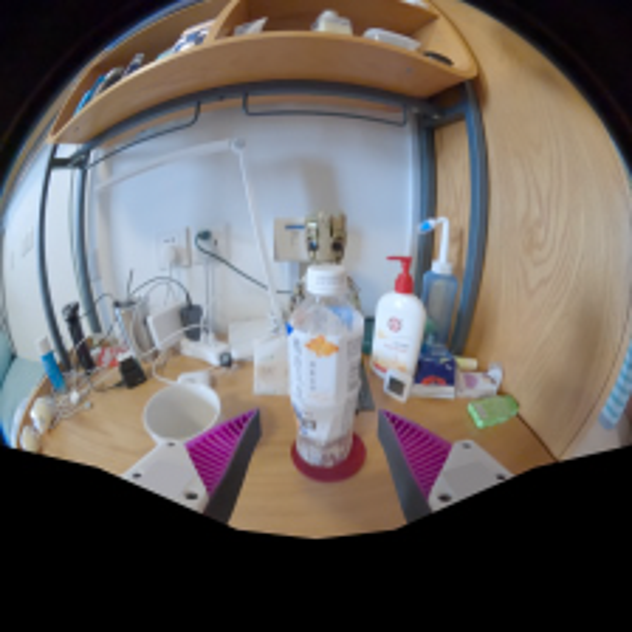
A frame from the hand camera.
camera range to the spot at pixel (458, 162): 35 cm
Euclidean the spot at pixel (382, 266)–the spot at pixel (458, 162): 30 cm
the spot at pixel (241, 111) depth from viewpoint: 37 cm
the spot at pixel (255, 153) depth value: 41 cm
